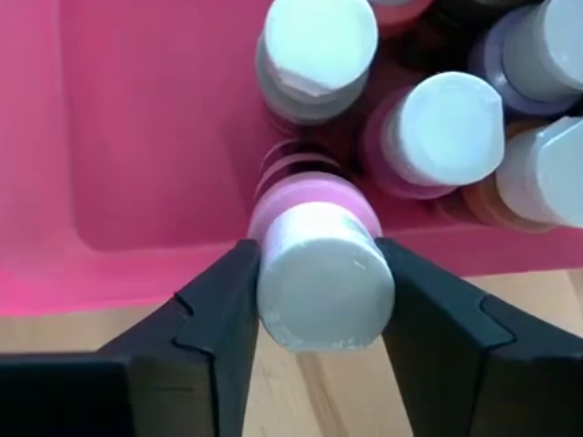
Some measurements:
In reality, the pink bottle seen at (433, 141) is 2.5 cm wide.
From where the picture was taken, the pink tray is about 20.4 cm away.
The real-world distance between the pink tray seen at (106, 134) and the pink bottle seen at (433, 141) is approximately 15.2 cm.
